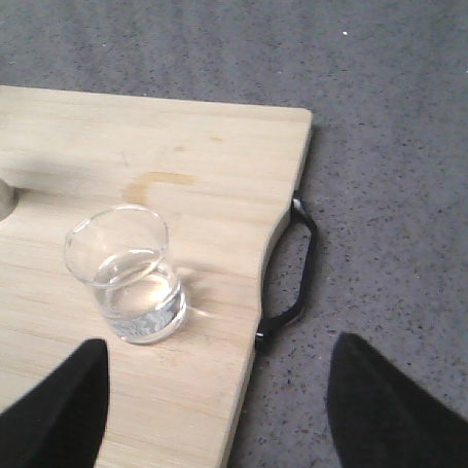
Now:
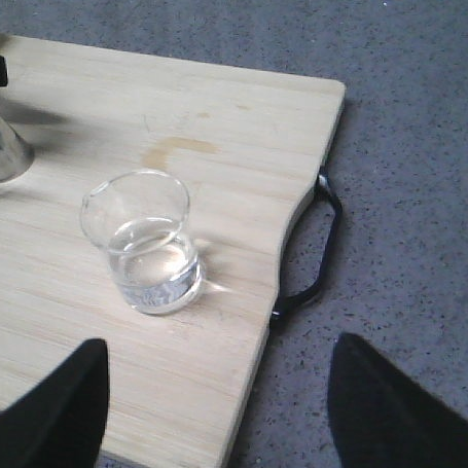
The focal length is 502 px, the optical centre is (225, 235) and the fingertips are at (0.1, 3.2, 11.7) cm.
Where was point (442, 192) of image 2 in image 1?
[411, 208]
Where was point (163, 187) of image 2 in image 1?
[142, 220]
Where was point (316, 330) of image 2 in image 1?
[300, 349]
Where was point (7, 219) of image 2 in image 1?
out of view
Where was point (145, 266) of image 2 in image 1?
[130, 297]
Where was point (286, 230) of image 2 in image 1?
[265, 254]
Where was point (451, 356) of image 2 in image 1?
[430, 365]
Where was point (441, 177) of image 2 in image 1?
[409, 193]
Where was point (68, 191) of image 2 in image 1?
[52, 230]
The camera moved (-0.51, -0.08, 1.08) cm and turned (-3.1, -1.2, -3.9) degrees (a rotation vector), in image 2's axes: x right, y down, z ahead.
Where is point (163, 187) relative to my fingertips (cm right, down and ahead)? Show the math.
In image 1: (142, 220)
Lens distortion: small
Corrected for the turn = (142, 220) rotated by (3.1, 1.2, 3.9) degrees = (155, 188)
Disparity in x = 155 - 163 = -8 px, too small to triangulate
Depth by eye ≈ 23.8 cm
Right of the camera = (x - centre x) · depth / focal length = (163 - 225) · 23.8 / 502 = -2.9 cm
Down from the camera = (y - centre y) · depth / focal length = (187 - 235) · 23.8 / 502 = -2.3 cm
Offset = (right, down, depth) - fingertips = (-2.9, -2.3, 23.8) - (0.1, 3.2, 11.7) = (-3.0, -5.5, 12.1) cm
Between the fingers? no
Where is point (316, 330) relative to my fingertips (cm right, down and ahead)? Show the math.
In image 1: (300, 349)
Lens distortion: small
Corrected for the turn = (300, 349) rotated by (3.1, 1.2, 3.9) degrees = (303, 326)
Disparity in x = 303 - 316 = -13 px
Pixels from centre = 303 - 225 = 78 px
Depth = (focal length · move right - pixels from centre · move ahead) / disparity = (502 · (-0.51) - 78 · 1.08) / (-13) = (-256.02 - 84.24) / (-13) = -340.26 / (-13) = 26.2 cm
Right of the camera = (x - centre x) · depth / focal length = (316 - 225) · 26.2 / 502 = 4.7 cm
Down from the camera = (y - centre y) · depth / focal length = (330 - 235) · 26.2 / 502 = 5.0 cm
Offset = (right, down, depth) - fingertips = (4.7, 5.0, 26.2) - (0.1, 3.2, 11.7) = (4.6, 1.8, 14.5) cm
Between the fingers? no
